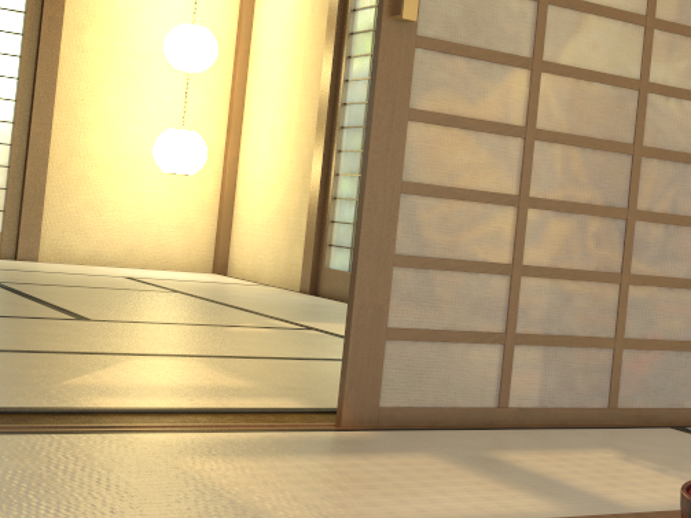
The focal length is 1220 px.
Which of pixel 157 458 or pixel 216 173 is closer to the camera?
pixel 157 458

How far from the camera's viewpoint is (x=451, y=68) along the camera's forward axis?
3.03 m

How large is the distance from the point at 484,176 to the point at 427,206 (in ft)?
0.60

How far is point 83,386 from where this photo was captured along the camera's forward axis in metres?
3.24

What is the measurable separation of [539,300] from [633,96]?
0.64 metres

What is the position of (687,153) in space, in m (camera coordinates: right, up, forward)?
(0.98, 0.30, 3.41)

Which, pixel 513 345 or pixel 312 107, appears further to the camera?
pixel 312 107

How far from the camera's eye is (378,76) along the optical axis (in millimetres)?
2927

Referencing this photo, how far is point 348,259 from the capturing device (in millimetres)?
7559

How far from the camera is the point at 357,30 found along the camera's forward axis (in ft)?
25.2

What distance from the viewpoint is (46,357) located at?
373cm

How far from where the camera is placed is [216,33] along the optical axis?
9.10 meters

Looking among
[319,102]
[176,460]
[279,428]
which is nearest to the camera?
[176,460]

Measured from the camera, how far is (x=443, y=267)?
3.06 m

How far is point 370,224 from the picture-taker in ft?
9.66

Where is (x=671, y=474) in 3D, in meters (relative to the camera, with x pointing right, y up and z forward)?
(0.72, -0.48, 2.67)

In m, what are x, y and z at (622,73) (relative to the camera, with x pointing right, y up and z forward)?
(0.76, 0.51, 3.28)

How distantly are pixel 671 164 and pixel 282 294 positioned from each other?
4.34 m

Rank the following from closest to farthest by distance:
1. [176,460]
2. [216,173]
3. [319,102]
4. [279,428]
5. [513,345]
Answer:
[176,460] < [279,428] < [513,345] < [319,102] < [216,173]

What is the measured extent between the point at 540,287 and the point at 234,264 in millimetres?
6021

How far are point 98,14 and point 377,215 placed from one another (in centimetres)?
622

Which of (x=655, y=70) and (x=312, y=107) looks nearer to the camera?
(x=655, y=70)

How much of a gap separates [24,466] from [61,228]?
260 inches
